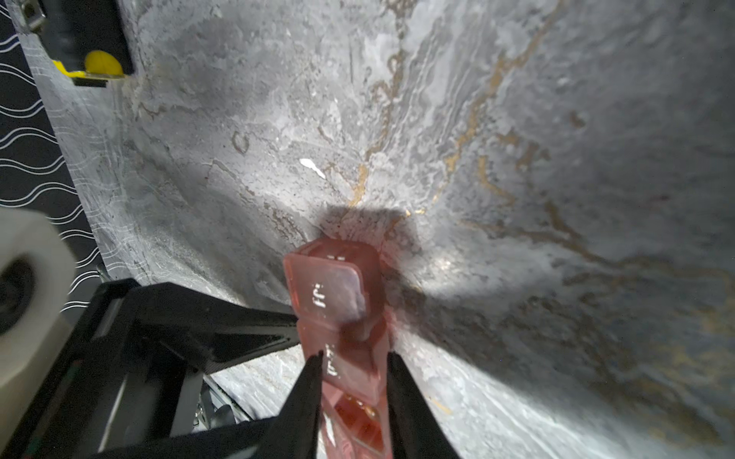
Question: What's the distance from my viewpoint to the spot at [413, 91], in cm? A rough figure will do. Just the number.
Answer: 8

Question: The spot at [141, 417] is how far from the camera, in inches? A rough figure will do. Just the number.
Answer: 5

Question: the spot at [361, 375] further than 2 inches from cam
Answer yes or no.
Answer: yes

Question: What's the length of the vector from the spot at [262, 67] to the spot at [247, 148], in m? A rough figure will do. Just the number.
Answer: 0.04

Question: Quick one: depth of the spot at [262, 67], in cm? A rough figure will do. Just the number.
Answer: 11

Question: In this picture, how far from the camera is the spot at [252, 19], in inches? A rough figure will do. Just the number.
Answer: 4

